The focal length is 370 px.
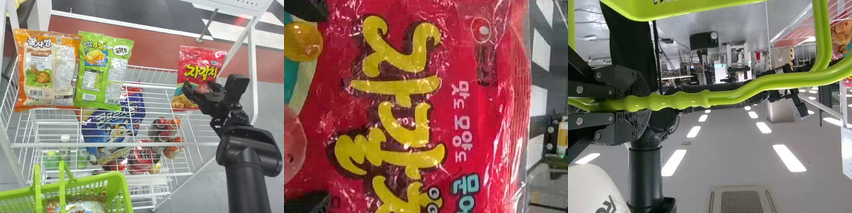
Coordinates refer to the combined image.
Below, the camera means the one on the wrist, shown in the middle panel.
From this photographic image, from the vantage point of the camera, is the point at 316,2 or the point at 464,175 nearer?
the point at 316,2

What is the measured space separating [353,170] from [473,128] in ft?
0.21

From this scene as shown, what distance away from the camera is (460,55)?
20.3cm

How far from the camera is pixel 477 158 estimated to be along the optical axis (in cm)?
19.3

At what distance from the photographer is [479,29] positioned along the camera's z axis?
0.683 feet

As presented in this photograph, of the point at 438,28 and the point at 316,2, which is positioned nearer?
the point at 316,2

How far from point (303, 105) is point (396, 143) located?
49mm

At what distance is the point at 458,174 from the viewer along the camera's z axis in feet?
0.63

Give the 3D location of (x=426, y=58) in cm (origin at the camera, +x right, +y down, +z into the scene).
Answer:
(0.1, -2.6, 19.9)

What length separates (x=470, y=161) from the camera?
0.19 m

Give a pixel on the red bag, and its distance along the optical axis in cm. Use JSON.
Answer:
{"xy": [421, 116], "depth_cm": 19.1}

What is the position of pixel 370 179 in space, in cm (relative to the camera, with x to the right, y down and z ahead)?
(-2.8, 3.7, 18.9)

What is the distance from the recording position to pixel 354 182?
0.620 ft

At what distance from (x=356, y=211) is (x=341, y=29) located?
0.315ft

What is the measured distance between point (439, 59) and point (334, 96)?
0.190 ft

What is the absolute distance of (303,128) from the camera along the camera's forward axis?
18.5 centimetres

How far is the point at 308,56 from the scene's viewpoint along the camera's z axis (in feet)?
0.64
